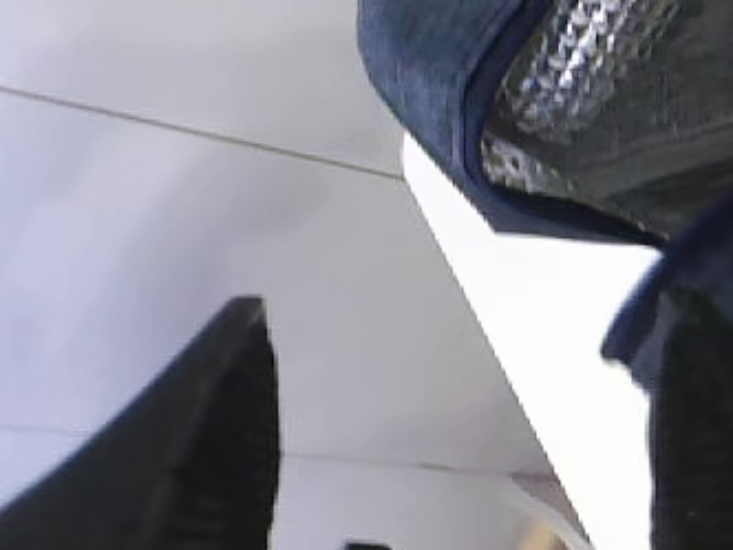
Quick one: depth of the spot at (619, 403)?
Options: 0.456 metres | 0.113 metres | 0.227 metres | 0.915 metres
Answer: 0.456 metres
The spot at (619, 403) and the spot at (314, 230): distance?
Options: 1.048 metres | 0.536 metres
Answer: 0.536 metres
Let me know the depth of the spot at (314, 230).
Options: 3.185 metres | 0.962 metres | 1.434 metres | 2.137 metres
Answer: 0.962 metres
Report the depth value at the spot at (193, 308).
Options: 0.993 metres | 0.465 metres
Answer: 0.993 metres
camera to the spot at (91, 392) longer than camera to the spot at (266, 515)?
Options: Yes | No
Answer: Yes
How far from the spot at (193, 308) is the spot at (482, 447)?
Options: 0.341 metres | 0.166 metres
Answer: 0.341 metres
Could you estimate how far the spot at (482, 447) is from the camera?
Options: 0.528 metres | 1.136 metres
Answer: 1.136 metres
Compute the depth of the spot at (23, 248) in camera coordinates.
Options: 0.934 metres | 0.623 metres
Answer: 0.934 metres
